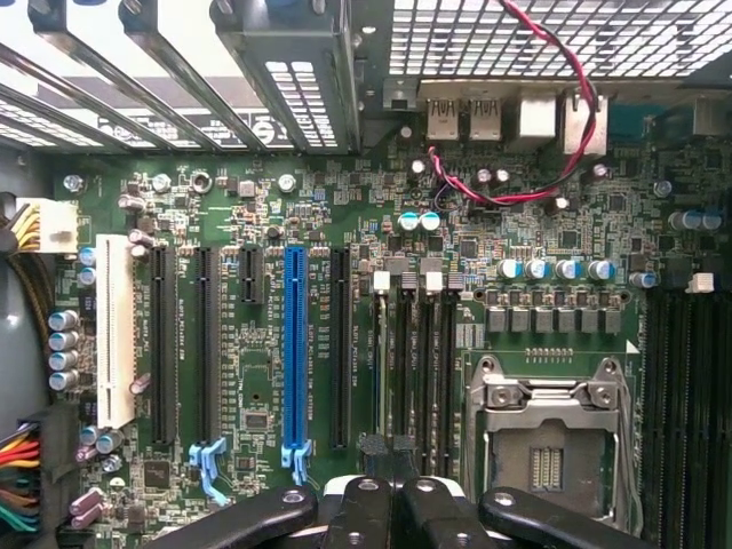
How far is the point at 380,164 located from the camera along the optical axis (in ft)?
0.689

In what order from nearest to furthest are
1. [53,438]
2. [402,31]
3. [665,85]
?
[402,31], [665,85], [53,438]

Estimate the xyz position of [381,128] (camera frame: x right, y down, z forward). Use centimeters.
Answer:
(0.8, -7.0, 20.8)

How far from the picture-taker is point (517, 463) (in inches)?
8.26

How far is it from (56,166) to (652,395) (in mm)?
300

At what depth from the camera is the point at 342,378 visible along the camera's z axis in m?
0.208

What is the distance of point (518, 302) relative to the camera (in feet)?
0.688

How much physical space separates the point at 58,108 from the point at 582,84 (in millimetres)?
164

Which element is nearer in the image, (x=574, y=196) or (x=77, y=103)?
(x=77, y=103)

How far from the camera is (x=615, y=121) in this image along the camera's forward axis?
0.198m

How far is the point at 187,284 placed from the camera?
21.3cm

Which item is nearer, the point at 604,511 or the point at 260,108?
the point at 260,108

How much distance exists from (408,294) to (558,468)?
0.362 feet

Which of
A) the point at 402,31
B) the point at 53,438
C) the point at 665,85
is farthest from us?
the point at 53,438

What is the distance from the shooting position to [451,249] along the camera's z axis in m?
0.210

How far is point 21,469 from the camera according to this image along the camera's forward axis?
18.9cm

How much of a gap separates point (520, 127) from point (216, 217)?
0.140 metres

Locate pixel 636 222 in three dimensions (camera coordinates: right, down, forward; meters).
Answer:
(0.127, -0.027, 0.208)

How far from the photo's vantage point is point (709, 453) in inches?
8.21

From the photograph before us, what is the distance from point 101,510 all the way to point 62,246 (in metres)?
0.129

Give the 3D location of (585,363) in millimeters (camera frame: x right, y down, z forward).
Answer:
(103, 39, 211)

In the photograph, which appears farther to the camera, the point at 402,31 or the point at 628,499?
the point at 628,499

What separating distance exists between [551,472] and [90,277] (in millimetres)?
233
